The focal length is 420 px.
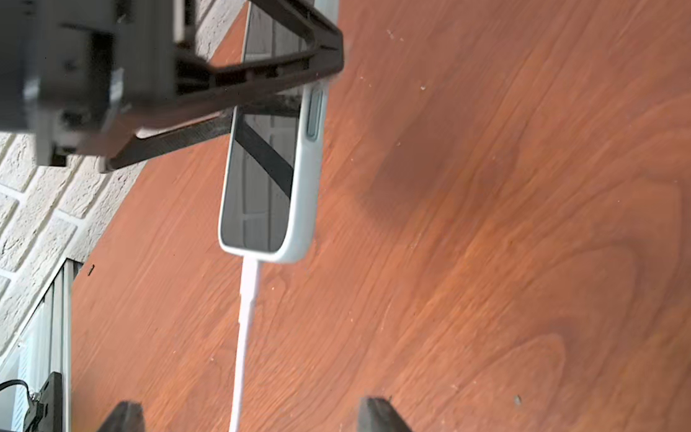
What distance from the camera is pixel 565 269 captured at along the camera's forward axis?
0.595ft

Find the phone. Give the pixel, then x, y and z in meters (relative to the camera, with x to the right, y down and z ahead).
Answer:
(258,195), at (-0.040, -0.009, 0.182)

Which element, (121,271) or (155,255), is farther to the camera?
(121,271)

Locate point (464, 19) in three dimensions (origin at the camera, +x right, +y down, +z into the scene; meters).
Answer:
(0.069, -0.111, 0.267)

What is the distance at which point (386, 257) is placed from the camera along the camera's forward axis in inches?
9.15

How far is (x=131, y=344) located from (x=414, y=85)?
1.059ft

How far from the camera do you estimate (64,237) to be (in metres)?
0.58

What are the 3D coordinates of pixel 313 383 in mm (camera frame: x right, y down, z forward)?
(-19, 83, 229)

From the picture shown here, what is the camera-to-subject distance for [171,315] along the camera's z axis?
0.34 m

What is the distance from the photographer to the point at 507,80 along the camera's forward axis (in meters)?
0.23

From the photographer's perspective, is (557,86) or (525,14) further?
(525,14)

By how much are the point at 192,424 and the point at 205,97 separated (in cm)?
23.4

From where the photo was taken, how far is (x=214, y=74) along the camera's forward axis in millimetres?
119

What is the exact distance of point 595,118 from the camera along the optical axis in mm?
196

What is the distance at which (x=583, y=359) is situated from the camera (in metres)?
0.17

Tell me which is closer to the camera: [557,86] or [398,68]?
[557,86]

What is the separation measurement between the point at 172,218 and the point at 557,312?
35.6 centimetres
